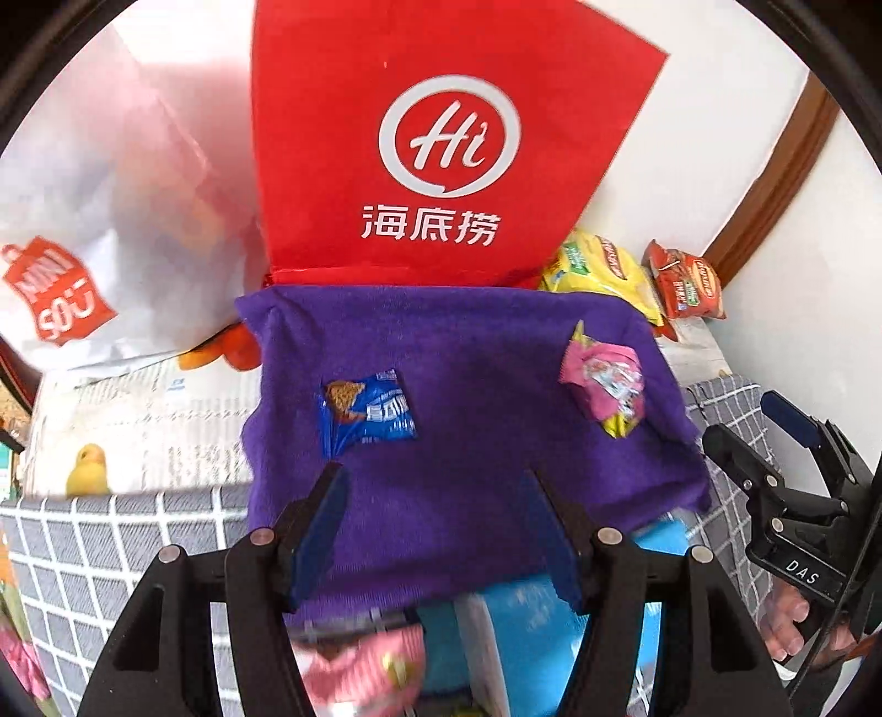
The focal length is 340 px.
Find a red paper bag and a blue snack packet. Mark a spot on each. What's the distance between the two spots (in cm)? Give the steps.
Red paper bag: at (419, 138), depth ≈ 15.7 cm
Blue snack packet: at (367, 414), depth ≈ 20.9 cm
Difference in the image plane ≈ 16.2 cm
Depth difference = 20.9 - 15.7 = 5.2 cm
Straight-line distance = √(difference in the image plane² + depth difference²) = √(16.2² + 5.2²) = 17.0 cm
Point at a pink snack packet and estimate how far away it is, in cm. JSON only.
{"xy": [607, 381], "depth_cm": 21.8}
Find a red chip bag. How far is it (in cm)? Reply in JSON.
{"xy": [687, 287], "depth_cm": 38.7}
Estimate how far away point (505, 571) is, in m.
0.165
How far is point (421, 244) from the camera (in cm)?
22.8
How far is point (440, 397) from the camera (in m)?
0.247
